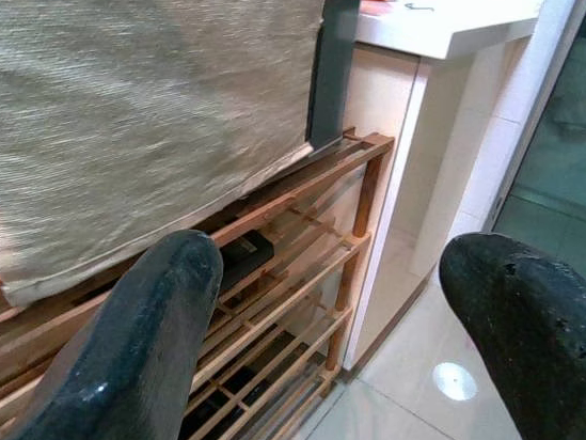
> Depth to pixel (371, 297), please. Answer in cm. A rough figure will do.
85 centimetres
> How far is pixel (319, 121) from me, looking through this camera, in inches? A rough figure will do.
20 inches
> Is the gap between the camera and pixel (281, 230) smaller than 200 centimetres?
yes
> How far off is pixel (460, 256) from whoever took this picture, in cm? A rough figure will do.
9 centimetres
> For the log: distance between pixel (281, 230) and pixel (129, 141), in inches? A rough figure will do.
17 inches
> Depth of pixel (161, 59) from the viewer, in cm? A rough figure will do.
29 centimetres
